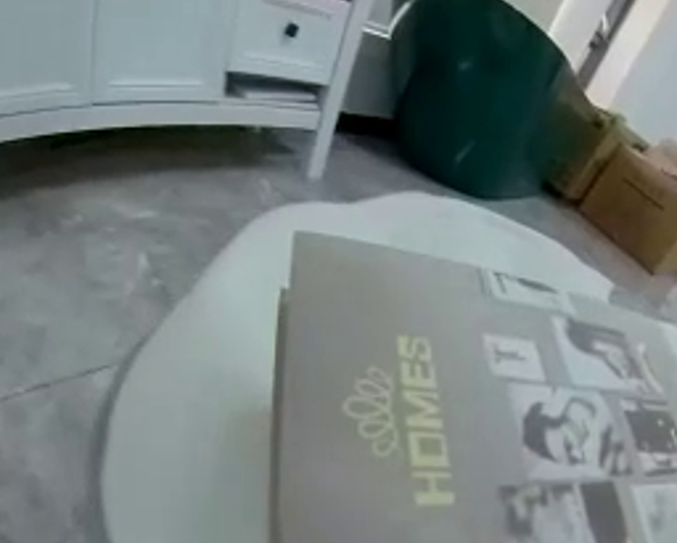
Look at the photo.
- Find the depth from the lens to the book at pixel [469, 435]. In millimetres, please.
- Looks like 106 millimeters.
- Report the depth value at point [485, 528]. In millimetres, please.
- About 90 millimeters.
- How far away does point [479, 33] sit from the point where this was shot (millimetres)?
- About 1067 millimeters.
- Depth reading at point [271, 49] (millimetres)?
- I'd say 954 millimeters.
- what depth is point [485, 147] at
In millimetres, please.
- It's about 1340 millimeters away.
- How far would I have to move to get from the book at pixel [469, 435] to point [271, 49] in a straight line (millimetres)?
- About 1044 millimeters.
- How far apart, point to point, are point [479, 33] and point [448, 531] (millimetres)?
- Around 1278 millimeters, point to point.
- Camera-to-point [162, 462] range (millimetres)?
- It's about 233 millimeters away.
